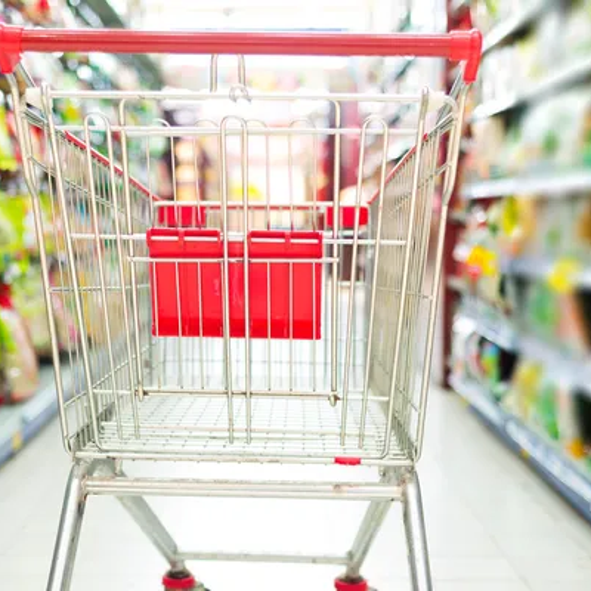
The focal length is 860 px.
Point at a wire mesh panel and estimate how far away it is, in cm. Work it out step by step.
Pixel: (241, 274)
Opposite edges: (43, 244), (433, 303)
Apparent span = √((433 − 43)² + (303 − 244)²) = 394 px
Physical span ≈ 50.1 cm
Distance = focal length × physical span ÷ apparent span = 860 × 50.1 ÷ 394 = 109.4 cm
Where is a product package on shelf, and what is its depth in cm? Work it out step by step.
Pixel: (12, 350)
Opposite edges: (3, 282), (18, 401)
Apparent span = √((18 − 3)² + (401 − 282)²) = 120 px
Physical span ≈ 28.0 cm
Distance = focal length × physical span ÷ apparent span = 860 × 28.0 ÷ 120 = 200.7 cm
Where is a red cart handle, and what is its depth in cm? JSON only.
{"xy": [235, 43], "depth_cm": 95.7}
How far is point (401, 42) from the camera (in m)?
0.955
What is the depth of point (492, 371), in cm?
209.2
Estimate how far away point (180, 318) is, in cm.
107.6
